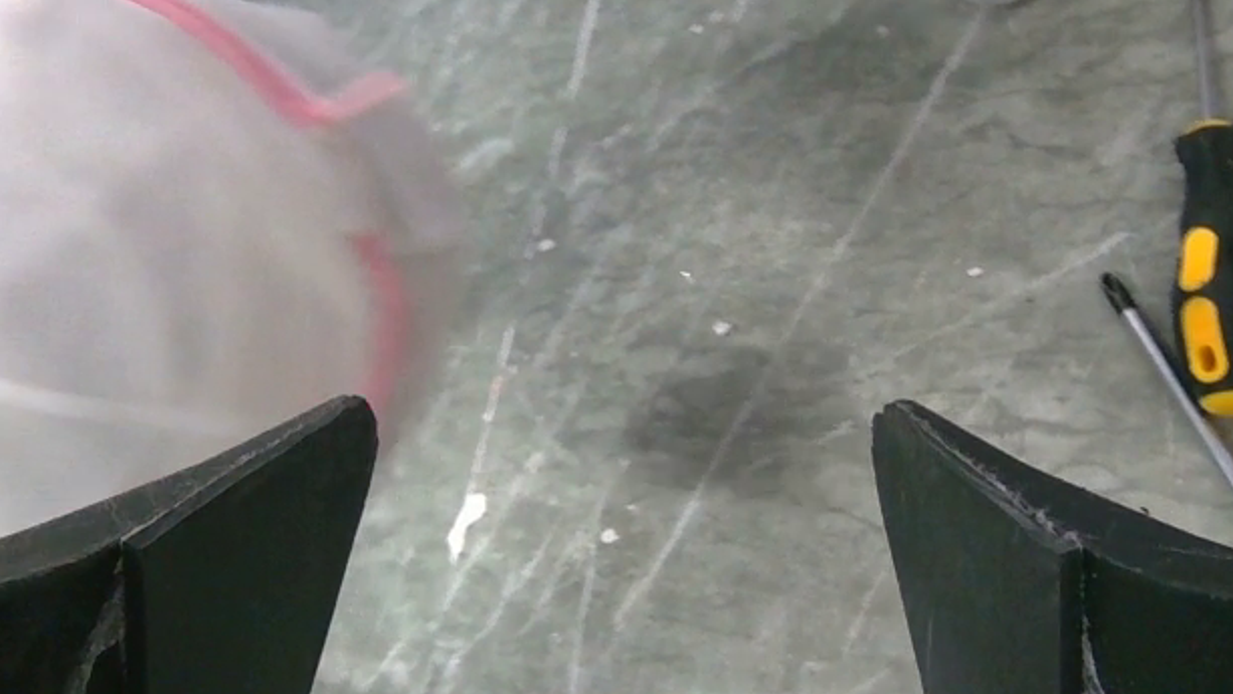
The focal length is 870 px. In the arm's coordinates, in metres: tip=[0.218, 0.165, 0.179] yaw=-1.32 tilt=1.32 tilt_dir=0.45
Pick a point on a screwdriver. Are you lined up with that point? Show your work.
Screwdriver: at (1231, 284)
Going straight down, the gripper lands at: (955, 529)
Offset right in the picture ≈ 0.088 m
Offset up in the picture ≈ 0.054 m
Picture right, in the arm's axes = (cos(yaw), sin(yaw)) = (cos(-1.32), sin(-1.32)) = (0.248, -0.969)
Picture up, in the arm's axes = (-sin(yaw), cos(yaw)) = (0.969, 0.248)
Move = offset right · picture right + offset up · picture up = 0.088 · (0.248, -0.969) + 0.054 · (0.969, 0.248) = (0.074, -0.072) m
New position = tip + move = (0.218, 0.165) + (0.074, -0.072) = (0.292, 0.093) m
Distance to move = √(0.074² + (-0.072)²) = 0.103 m
Lined up (within 0.02 m)? 0.103 ≥ 0.02, so no
